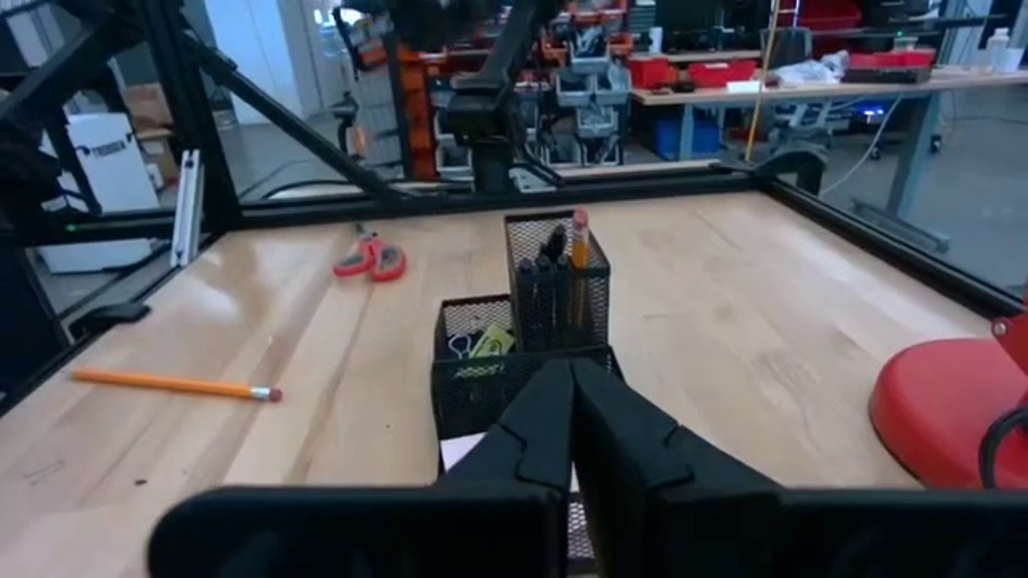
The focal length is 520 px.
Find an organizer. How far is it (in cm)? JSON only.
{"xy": [562, 297], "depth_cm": 28.1}
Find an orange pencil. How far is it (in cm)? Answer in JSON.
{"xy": [137, 379], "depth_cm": 37.2}
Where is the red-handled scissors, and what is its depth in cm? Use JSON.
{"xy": [376, 257], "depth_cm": 53.9}
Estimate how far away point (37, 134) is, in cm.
61.3
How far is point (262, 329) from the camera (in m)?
0.437
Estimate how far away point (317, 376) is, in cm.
37.1
